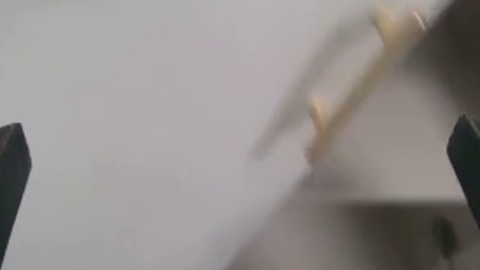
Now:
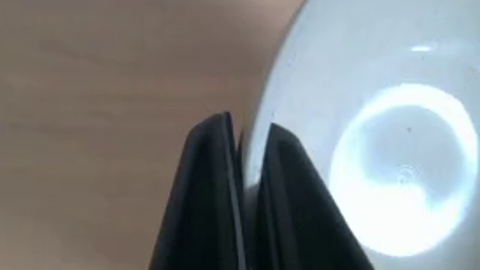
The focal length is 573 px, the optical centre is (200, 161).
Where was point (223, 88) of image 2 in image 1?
out of view
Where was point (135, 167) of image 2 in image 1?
out of view
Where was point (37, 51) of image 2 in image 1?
out of view
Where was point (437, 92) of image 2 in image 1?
out of view
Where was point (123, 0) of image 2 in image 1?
out of view
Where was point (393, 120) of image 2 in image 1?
out of view
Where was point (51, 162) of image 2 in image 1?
out of view
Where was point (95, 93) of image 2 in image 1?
out of view
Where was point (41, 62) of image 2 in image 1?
out of view
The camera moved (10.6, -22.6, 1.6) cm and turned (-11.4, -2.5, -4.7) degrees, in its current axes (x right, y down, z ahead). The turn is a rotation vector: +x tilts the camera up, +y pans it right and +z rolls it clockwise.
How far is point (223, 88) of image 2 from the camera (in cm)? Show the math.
Match in image 1: out of view, so can't triangulate
Depth by eye ≈ 22.4 cm
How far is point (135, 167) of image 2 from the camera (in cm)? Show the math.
Match in image 1: out of view, so can't triangulate
Depth by eye ≈ 19.8 cm
